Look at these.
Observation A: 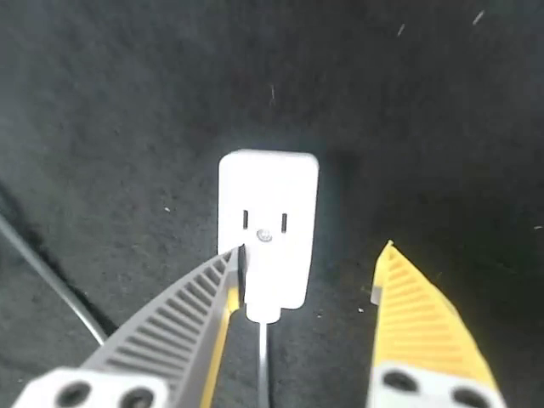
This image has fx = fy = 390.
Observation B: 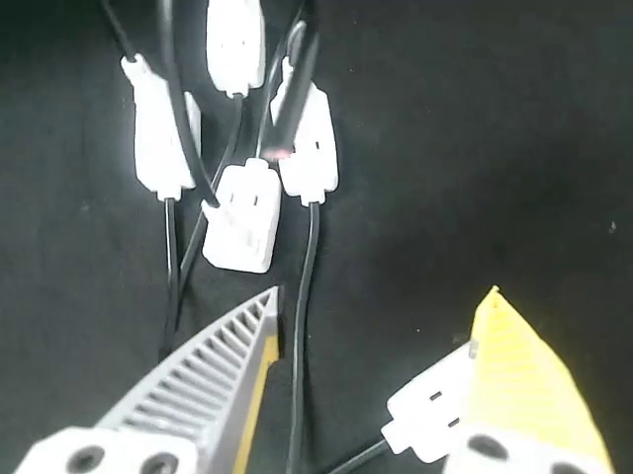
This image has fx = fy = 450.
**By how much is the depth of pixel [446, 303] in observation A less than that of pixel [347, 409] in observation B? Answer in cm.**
10.1

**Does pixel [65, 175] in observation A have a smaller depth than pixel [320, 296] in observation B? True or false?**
true

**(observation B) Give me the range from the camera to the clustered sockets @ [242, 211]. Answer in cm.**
21.1

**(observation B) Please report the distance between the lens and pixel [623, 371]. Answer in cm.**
19.7

